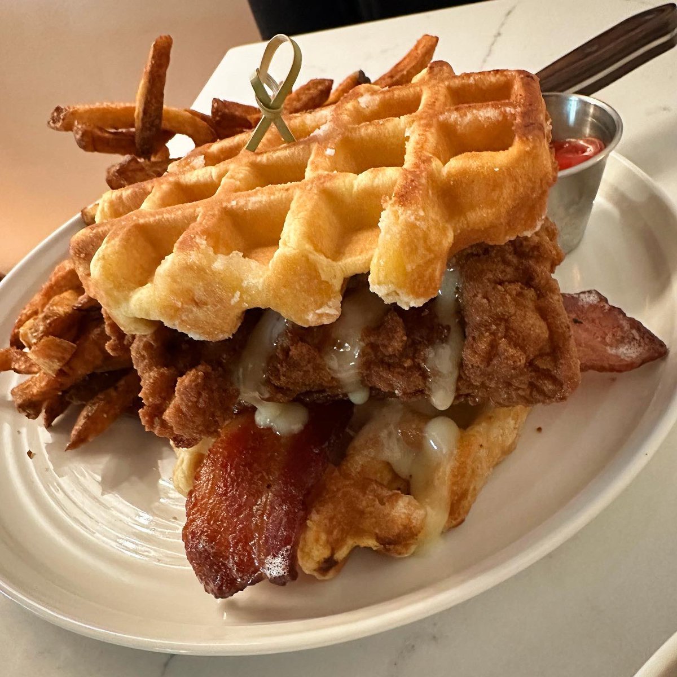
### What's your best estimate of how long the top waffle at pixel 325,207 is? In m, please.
around 0.135 m

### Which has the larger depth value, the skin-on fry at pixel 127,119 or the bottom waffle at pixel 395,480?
the skin-on fry

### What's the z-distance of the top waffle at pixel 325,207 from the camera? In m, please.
around 0.260 m

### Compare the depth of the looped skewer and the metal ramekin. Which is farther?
the metal ramekin

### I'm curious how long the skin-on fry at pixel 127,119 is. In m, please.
around 0.062 m

